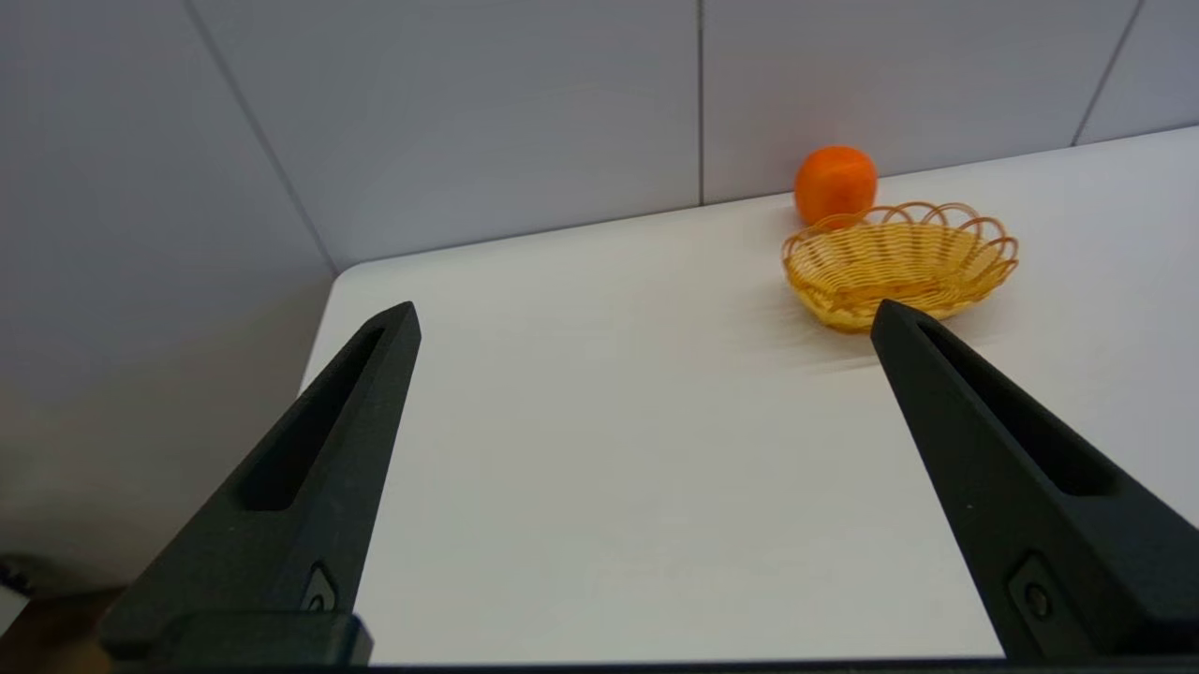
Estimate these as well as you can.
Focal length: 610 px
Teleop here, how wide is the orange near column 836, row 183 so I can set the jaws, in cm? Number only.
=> 7.3
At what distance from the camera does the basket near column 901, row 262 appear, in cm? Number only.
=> 51.6
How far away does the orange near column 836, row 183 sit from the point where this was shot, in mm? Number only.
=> 542
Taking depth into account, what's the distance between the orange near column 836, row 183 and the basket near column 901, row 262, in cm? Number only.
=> 9.2
